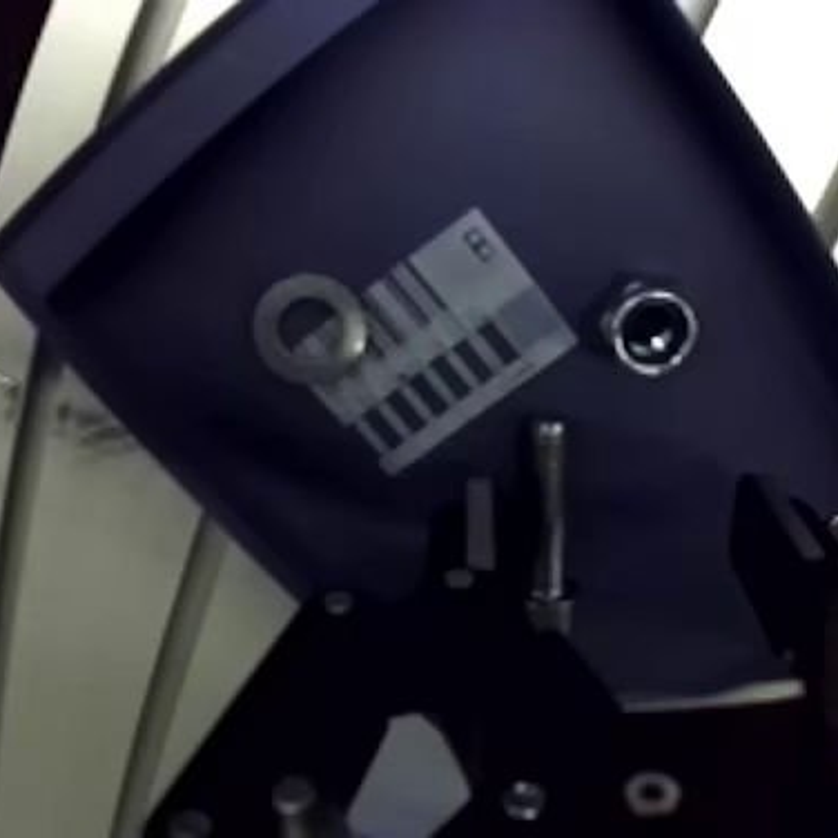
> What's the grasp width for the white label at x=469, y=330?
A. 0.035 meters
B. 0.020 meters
A.
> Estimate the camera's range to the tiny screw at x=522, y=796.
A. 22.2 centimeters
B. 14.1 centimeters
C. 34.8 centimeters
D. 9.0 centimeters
D.
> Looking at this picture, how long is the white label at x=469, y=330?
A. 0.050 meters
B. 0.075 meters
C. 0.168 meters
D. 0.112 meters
A.
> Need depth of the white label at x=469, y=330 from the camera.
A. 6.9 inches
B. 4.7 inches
A.
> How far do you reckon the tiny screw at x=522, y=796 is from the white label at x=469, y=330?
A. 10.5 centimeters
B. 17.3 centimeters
A.
